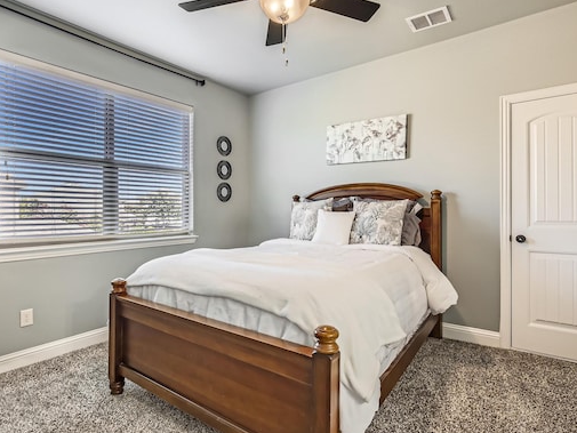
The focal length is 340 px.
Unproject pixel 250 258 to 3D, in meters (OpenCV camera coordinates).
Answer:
(-0.25, 0.28, 2.18)

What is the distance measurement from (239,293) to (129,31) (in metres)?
2.55

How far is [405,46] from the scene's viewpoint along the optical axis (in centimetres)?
315

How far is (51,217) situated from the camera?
2.63m

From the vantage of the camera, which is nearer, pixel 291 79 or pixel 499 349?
pixel 499 349

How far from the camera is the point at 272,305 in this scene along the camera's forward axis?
1444 millimetres

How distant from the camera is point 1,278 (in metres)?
2.36

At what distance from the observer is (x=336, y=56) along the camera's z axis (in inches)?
132

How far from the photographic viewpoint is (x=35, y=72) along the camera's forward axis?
2.54 meters

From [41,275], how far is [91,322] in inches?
23.8

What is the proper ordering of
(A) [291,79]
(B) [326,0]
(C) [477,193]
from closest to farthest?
(B) [326,0] < (C) [477,193] < (A) [291,79]

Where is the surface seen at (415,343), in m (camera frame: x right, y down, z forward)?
(0.81, 0.82, 2.18)

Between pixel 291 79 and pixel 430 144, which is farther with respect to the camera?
pixel 291 79

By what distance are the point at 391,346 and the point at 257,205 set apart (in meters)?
3.00

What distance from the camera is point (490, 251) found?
114 inches

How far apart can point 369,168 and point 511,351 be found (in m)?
2.00

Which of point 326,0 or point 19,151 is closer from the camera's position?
point 326,0

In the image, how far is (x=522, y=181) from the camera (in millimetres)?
2754

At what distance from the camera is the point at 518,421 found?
1834 millimetres

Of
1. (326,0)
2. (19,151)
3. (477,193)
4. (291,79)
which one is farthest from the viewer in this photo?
(291,79)

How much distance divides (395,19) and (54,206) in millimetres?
3119

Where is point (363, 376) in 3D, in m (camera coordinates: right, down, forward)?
(0.30, 0.63, 1.34)

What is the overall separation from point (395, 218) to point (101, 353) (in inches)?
106
